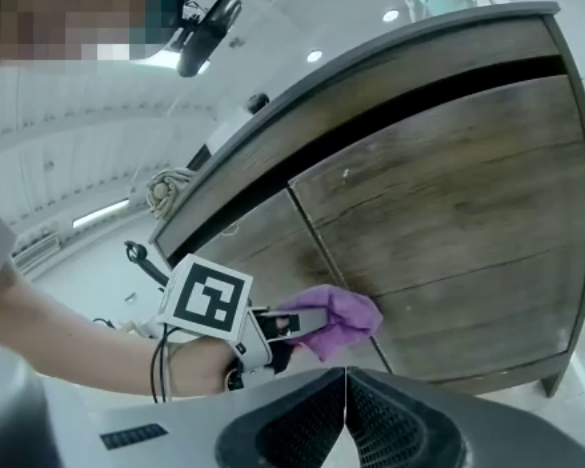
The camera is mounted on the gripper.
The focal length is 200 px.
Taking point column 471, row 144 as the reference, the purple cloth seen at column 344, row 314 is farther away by 10.2cm.
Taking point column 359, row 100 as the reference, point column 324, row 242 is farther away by 8.1cm.
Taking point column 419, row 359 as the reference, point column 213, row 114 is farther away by 311.0cm.
